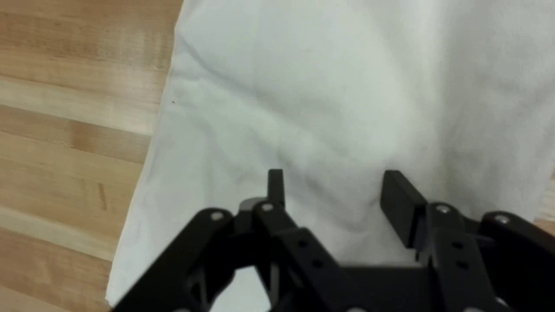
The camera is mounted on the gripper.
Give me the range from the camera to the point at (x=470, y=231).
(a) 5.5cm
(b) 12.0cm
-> (b)
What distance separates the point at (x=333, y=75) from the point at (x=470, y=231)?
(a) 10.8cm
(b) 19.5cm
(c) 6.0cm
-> (a)
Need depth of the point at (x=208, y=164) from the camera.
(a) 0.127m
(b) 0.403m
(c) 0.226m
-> (c)
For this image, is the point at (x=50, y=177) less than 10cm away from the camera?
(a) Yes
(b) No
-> (b)
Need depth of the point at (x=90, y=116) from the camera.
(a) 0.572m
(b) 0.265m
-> (b)
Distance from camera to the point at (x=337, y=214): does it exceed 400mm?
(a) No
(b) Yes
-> (a)
